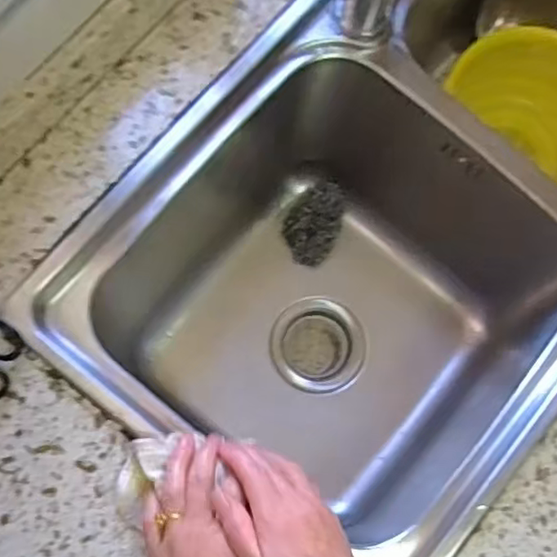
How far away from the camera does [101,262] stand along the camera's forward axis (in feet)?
1.759

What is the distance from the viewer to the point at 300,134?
685mm

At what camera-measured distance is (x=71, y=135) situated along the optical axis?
0.559 m

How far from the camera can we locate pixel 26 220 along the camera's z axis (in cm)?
53.2

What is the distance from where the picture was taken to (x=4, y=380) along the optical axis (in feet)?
1.574

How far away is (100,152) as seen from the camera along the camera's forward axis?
0.556m

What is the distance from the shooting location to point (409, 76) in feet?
2.062

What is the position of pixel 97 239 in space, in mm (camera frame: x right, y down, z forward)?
(-148, -25, 537)

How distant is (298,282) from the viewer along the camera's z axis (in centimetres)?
75.9

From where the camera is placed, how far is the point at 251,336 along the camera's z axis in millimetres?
736

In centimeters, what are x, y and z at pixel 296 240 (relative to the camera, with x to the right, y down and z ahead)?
(2.1, -3.5, 75.1)

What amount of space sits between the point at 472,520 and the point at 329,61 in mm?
413

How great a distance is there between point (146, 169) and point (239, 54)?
132 mm

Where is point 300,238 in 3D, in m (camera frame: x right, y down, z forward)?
(0.025, -0.037, 0.751)

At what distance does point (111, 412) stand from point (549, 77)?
61.2 centimetres
